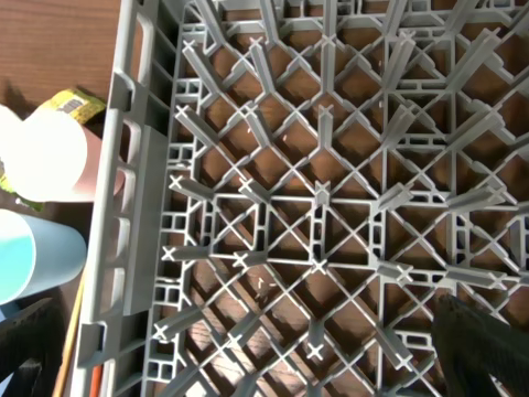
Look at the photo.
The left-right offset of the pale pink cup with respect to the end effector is 0.165 metres left.
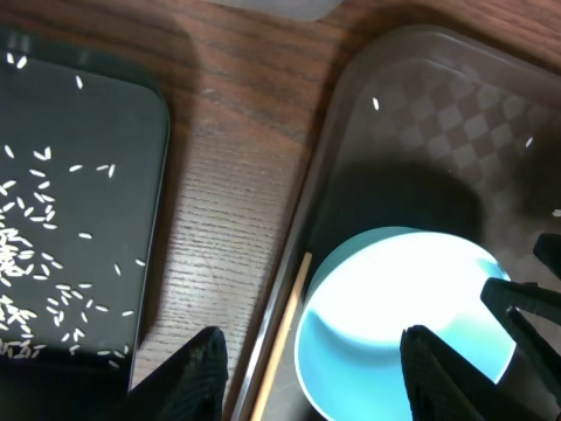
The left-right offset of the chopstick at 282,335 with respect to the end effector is 0.020 metres left.
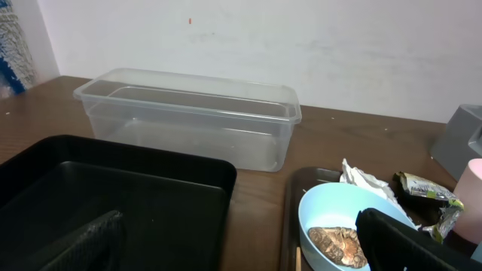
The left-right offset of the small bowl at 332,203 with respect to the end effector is 0.109 metres right.
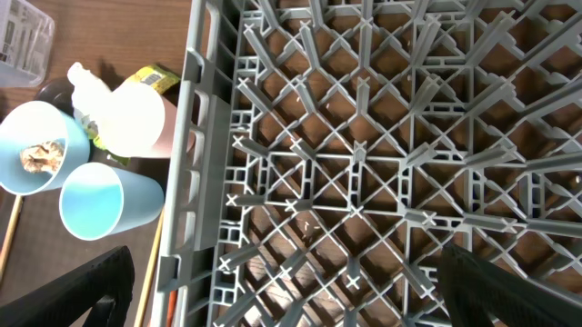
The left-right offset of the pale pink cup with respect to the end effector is 0.153 metres left.
